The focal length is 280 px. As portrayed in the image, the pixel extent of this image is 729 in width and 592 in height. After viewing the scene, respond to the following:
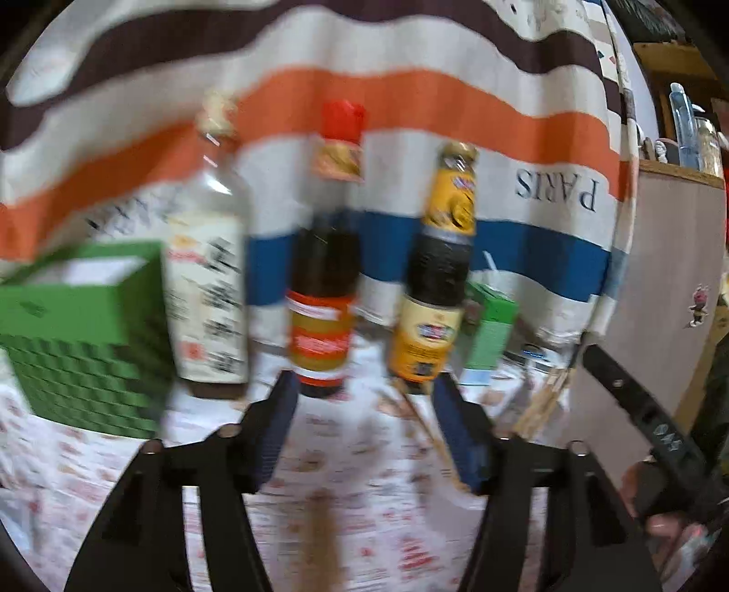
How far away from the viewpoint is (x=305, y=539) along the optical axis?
22.0cm

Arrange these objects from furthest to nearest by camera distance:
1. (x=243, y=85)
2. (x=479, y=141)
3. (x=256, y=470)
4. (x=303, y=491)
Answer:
(x=303, y=491), (x=479, y=141), (x=243, y=85), (x=256, y=470)

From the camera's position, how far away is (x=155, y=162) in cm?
19.6

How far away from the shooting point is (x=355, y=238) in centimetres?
22.2

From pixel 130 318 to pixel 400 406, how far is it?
244 millimetres

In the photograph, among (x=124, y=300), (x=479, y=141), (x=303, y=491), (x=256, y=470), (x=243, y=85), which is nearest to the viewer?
(x=256, y=470)

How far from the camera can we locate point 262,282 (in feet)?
0.77

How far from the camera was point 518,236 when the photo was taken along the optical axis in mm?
301

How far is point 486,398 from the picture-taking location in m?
0.29

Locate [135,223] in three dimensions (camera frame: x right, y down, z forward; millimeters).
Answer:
(-241, -85, 215)

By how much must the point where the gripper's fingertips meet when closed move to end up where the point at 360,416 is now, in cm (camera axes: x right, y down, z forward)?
(-0.2, 6.9, 11.4)

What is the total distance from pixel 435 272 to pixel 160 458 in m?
0.23

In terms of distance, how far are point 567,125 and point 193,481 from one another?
15.32 inches

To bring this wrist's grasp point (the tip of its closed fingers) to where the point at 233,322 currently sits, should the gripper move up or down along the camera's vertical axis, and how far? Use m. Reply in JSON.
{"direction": "up", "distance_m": 0.021}

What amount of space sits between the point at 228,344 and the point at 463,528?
328 millimetres

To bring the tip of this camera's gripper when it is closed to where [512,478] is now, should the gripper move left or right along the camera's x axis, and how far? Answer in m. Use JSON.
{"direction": "right", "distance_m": 0.040}

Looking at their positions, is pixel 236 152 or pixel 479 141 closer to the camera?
pixel 236 152

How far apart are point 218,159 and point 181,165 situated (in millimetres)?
96

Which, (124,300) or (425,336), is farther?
(425,336)

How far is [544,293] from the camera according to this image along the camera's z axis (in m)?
0.27

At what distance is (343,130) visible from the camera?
0.605 ft

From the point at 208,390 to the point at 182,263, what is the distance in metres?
0.12

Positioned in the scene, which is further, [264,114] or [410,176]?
[410,176]

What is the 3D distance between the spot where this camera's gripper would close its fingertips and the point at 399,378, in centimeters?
16.1

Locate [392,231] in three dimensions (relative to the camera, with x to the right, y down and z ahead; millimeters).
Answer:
(27, -66, 247)

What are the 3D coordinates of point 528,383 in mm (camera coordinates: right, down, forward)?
(224, 107, 322)

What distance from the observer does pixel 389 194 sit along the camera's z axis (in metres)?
0.23
